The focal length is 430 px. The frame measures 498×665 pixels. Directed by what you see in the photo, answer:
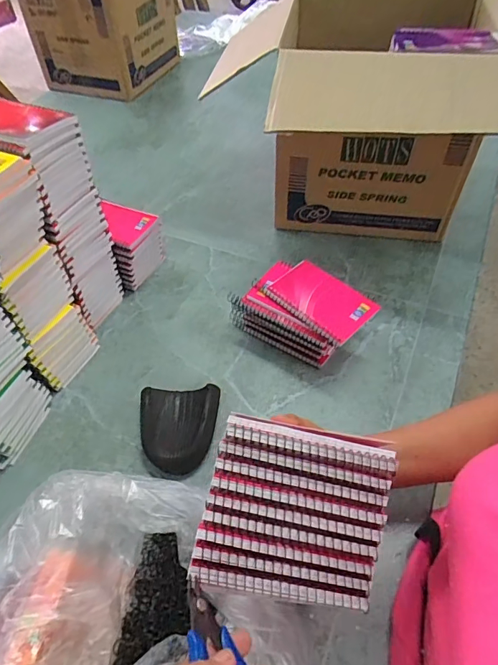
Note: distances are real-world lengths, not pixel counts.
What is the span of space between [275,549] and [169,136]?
1038mm

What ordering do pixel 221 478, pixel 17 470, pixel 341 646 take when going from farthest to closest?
pixel 17 470, pixel 341 646, pixel 221 478

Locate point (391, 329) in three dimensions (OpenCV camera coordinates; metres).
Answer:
(0.216, -0.005, 0.657)

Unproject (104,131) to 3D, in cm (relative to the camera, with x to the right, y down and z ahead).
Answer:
(-39.7, -55.2, 119.0)

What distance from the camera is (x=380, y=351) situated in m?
0.631

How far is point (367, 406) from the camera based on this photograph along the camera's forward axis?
57.3cm

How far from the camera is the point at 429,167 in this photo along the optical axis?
2.244ft

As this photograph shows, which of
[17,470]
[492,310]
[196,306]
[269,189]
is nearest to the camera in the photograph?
[17,470]

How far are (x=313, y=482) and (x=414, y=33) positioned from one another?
2.121 ft

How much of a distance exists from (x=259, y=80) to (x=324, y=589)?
1.071m

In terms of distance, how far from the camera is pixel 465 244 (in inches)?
31.26

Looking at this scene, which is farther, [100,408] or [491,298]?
[491,298]

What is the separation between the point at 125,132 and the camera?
118.0 cm

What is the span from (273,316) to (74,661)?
1.333 ft

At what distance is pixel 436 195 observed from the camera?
2.388 feet

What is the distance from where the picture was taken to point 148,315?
688mm

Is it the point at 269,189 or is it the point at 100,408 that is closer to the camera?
the point at 100,408

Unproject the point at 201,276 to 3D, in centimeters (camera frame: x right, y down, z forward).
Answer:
(-8.0, -9.5, 74.0)

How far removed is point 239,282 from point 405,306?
0.271 m

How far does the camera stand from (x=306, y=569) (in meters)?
0.314

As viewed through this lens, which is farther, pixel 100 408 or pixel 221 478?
pixel 100 408

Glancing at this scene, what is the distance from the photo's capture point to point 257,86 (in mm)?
1053

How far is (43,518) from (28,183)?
0.331 metres
